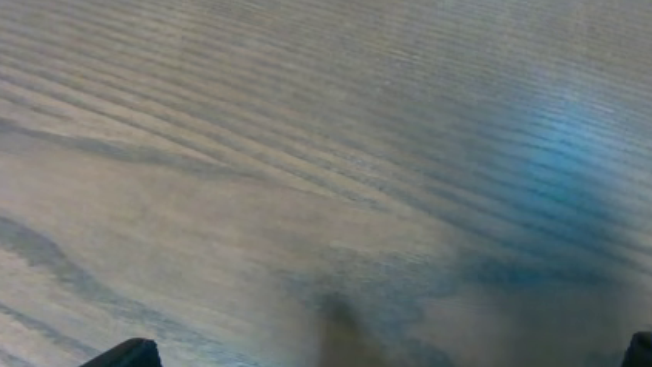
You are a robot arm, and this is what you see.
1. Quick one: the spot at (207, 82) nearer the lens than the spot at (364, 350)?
No.
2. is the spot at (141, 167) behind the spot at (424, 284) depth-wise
Yes.
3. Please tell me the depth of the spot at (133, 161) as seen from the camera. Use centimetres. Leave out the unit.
22.4
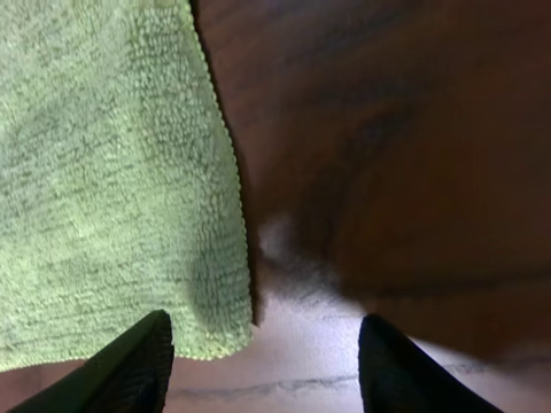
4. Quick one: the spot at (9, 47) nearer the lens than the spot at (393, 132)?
No.
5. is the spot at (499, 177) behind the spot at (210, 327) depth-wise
No.
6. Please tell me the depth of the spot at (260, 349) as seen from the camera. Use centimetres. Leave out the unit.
11.5
